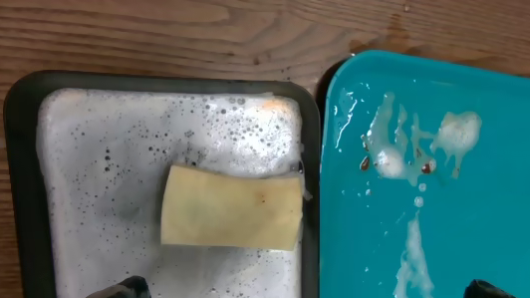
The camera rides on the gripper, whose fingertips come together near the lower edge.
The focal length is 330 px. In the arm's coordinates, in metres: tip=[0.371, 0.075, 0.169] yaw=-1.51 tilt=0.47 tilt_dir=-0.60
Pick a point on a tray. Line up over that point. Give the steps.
Tray: pixel (52, 96)
Where the gripper would land: (246, 209)
Error right in the picture ≈ -0.120 m
Error up in the picture ≈ 0.074 m
Picture right, in the arm's axes = (cos(yaw), sin(yaw)) = (cos(-1.51), sin(-1.51)) = (0.061, -0.998)
Picture up, in the arm's axes = (-sin(yaw), cos(yaw)) = (0.998, 0.061)
Move = error right × picture right + error up × picture up = -0.120 × (0.061, -0.998) + 0.074 × (0.998, 0.061) = (0.067, 0.124) m
Target = tip + move = (0.371, 0.075) + (0.067, 0.124) = (0.438, 0.199) m
Distance to move = √(0.067² + 0.124²) = 0.141 m
Lined up already (within 0.02 m)? 0.141 ≥ 0.02, so no
